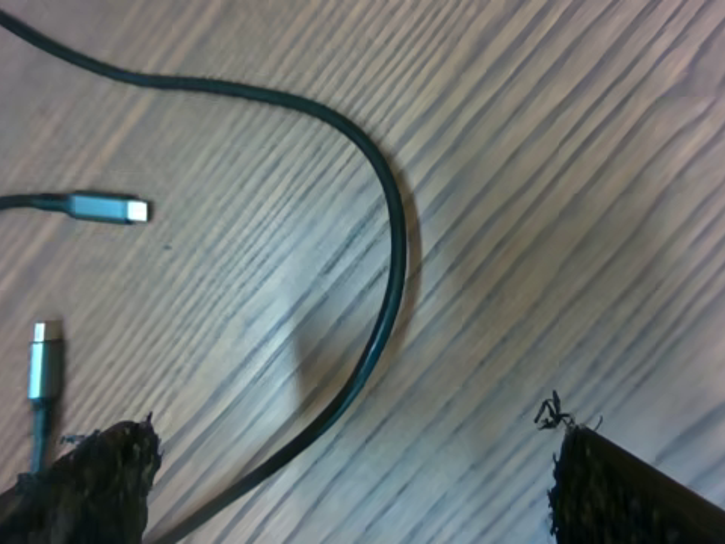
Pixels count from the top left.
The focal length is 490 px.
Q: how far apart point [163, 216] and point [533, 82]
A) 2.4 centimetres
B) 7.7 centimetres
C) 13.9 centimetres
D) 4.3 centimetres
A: C) 13.9 centimetres
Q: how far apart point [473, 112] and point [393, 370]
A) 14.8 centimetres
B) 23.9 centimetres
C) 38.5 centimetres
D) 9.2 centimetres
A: D) 9.2 centimetres
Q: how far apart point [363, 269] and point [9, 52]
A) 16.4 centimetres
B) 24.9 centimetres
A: A) 16.4 centimetres
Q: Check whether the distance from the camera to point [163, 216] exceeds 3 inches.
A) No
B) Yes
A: B) Yes
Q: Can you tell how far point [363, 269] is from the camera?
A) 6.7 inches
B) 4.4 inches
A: A) 6.7 inches
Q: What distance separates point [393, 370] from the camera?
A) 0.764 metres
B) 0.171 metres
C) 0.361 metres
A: B) 0.171 metres
